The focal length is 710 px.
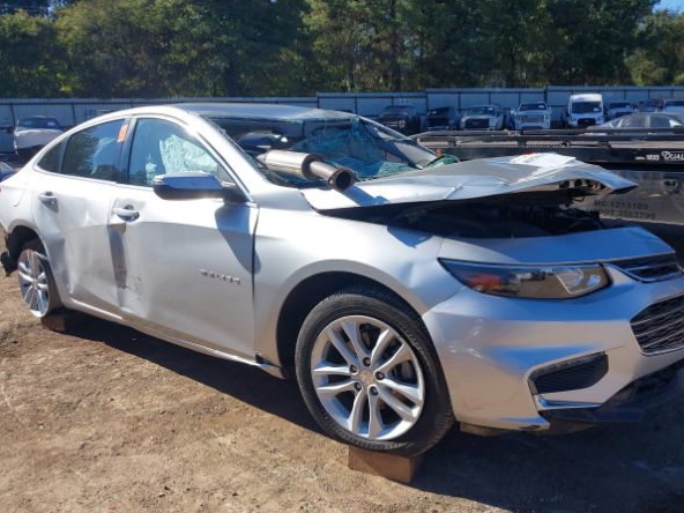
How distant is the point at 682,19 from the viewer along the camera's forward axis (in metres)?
59.2

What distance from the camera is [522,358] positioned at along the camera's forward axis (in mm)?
2766

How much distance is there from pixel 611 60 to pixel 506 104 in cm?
1355

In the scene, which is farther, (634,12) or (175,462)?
(634,12)

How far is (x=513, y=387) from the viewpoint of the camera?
9.13 ft

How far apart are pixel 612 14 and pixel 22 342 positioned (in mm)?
52706

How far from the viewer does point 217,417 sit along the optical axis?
3842mm

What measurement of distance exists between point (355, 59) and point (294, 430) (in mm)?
42672

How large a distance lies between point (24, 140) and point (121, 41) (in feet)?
52.2

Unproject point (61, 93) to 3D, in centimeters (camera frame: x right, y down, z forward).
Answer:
(-1535, -896, 3897)

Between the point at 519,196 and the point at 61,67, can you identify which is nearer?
the point at 519,196

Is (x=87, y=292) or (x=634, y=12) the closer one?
(x=87, y=292)

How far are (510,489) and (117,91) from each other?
1591 inches

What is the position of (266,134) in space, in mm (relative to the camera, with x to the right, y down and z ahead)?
(-440, -709, 4115)

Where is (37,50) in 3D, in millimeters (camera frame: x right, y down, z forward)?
(-15983, -10830, 37348)

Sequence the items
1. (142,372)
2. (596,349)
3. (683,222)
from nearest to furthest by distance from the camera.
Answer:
(596,349) < (142,372) < (683,222)

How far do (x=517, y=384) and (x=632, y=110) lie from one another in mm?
40343

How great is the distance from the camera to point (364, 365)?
316 cm

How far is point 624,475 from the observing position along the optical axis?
3175mm

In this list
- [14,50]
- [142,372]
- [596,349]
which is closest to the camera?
[596,349]

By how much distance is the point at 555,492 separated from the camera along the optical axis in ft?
9.96

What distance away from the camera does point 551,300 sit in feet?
9.29

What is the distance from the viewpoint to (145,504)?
304 cm
